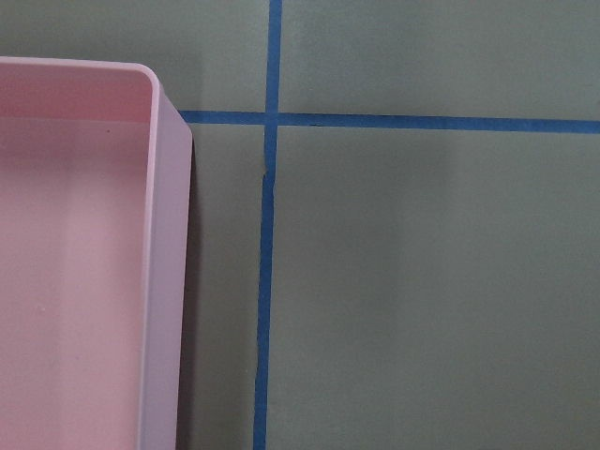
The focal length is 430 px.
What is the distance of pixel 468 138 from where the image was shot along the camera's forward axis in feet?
1.148

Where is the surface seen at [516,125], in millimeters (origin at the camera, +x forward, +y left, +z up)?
(349, -173, 79)

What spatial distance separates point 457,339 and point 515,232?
0.322 ft

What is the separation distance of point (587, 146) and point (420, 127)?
0.442 feet

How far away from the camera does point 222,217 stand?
352 millimetres

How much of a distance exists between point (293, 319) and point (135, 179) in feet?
0.562

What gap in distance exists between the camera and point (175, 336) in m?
0.326

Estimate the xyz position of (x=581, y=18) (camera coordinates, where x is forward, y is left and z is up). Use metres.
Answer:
(0.349, -0.228, 0.167)

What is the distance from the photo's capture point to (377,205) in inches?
13.79

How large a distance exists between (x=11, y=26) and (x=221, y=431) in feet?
1.237

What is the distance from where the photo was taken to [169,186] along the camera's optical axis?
28.4 cm

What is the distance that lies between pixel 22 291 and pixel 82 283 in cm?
5.1

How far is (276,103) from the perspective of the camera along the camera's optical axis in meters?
0.353

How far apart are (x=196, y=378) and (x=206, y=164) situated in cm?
17.3

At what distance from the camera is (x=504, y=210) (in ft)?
1.143

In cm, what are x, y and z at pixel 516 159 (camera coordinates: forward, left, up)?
(34.9, -17.3, 5.1)

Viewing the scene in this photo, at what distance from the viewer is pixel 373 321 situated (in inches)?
13.73

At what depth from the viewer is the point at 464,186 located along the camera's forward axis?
349 millimetres
